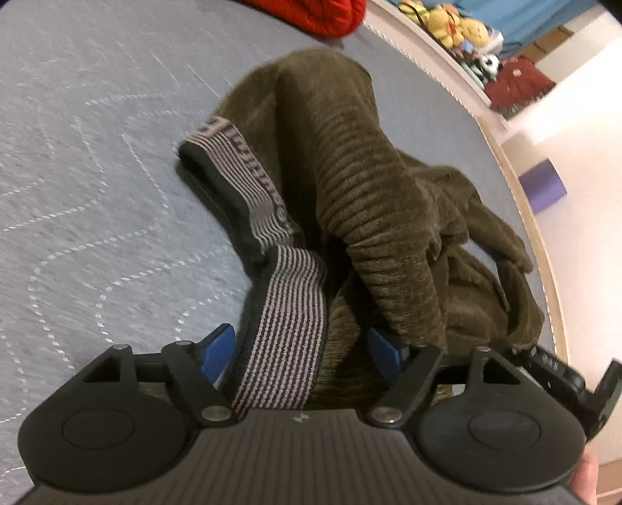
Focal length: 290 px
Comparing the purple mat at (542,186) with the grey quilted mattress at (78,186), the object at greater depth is the purple mat.
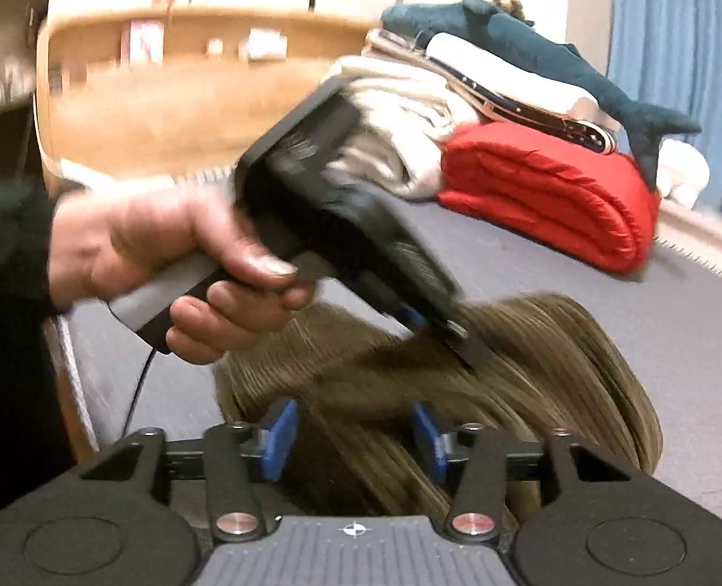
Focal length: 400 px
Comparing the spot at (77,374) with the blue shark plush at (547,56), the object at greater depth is the blue shark plush at (547,56).
